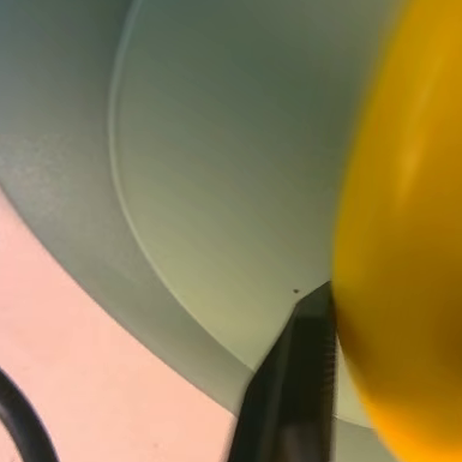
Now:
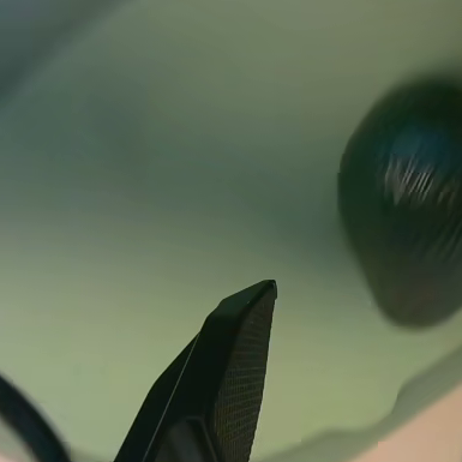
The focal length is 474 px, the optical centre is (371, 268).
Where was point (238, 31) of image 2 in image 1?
out of view
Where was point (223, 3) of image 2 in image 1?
out of view
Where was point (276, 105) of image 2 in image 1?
out of view
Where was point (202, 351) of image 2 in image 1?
on the gripper
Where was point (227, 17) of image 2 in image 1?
out of view
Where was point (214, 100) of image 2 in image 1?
out of view
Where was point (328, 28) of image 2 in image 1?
out of view
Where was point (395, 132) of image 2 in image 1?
out of view
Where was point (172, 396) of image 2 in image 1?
on the gripper
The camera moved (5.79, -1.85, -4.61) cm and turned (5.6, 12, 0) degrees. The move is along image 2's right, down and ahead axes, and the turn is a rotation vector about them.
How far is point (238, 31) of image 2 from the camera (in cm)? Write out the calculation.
Match in image 1: out of view, so can't triangulate
Depth by eye ≈ 14.4 cm
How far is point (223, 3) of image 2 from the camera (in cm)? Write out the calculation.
Match in image 1: out of view, so can't triangulate
Depth by eye ≈ 14.0 cm
